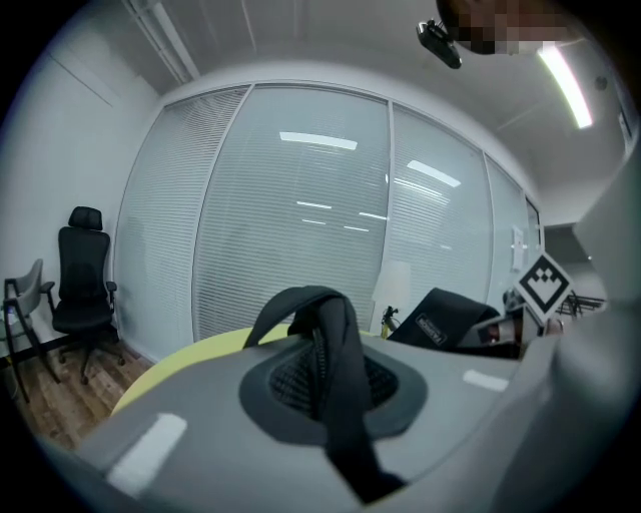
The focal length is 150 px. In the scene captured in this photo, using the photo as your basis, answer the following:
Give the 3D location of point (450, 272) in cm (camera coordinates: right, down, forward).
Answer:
(87.6, 11.0, 85.5)

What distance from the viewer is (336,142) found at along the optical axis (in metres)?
0.81

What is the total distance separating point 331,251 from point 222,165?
0.85 m

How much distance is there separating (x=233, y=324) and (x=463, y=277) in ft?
5.12

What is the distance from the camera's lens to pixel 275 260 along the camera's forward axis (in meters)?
0.77

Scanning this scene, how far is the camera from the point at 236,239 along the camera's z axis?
757 mm

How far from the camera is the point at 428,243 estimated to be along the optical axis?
33.09 inches

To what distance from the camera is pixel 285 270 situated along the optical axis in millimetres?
773

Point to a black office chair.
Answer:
[82,285]

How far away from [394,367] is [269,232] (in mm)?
794

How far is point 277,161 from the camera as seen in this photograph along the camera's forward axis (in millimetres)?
779

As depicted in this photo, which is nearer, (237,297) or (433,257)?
(237,297)

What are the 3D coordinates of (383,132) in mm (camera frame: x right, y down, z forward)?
(416, -852, 830)

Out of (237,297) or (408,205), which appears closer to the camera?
(237,297)

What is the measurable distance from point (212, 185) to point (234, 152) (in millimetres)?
251

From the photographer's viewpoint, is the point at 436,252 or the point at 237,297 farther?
the point at 436,252

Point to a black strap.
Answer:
(336, 376)

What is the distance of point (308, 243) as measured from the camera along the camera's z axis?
2.573 ft

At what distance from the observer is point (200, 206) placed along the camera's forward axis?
0.74 meters
